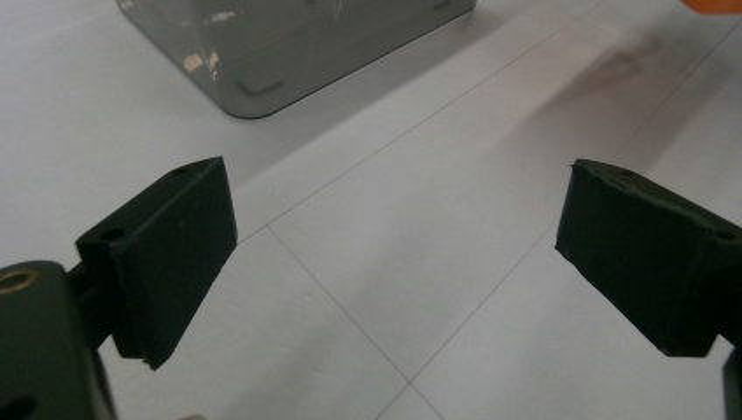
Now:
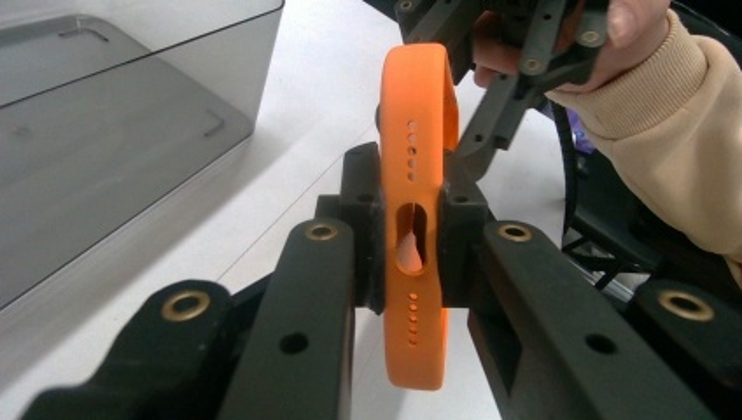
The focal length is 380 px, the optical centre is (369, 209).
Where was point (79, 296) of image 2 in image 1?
[349, 100]
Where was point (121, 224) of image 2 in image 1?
[374, 61]
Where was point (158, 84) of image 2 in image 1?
out of view
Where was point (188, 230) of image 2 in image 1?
[422, 71]
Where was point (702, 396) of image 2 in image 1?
on the gripper
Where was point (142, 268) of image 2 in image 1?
[390, 90]
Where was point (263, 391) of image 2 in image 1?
on the gripper
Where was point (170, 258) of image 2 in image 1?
[409, 87]
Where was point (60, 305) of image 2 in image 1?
[338, 102]
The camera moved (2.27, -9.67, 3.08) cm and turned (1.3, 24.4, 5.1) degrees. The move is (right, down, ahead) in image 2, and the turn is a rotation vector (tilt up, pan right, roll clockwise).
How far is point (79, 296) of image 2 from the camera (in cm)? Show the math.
Match in image 1: (349, 100)
Lens distortion: small
With the camera's turn undone = (349, 100) rotated by (-1.3, -24.4, -5.1) degrees = (162, 106)
Parallax in y = 106 − 296 = -190 px
Pixels from centre = 106 − 209 = -103 px
Depth = (focal length × move down − pixels from centre × move ahead) / parallax = (380 × (-9.67) − (-103) × 3.08) / (-190) = (-3674.6 − (-317.24)) / (-190) = -3357.36 / (-190) = 17.7 cm
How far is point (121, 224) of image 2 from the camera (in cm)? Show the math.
Match in image 1: (374, 61)
Lens distortion: small
With the camera's turn undone = (374, 61) rotated by (-1.3, -24.4, -5.1) degrees = (189, 65)
Parallax in y = 65 − 224 = -159 px
Pixels from centre = 65 − 209 = -144 px
Depth = (focal length × move down − pixels from centre × move ahead) / parallax = (380 × (-9.67) − (-144) × 3.08) / (-159) = (-3674.6 − (-443.52)) / (-159) = -3231.08 / (-159) = 20.3 cm
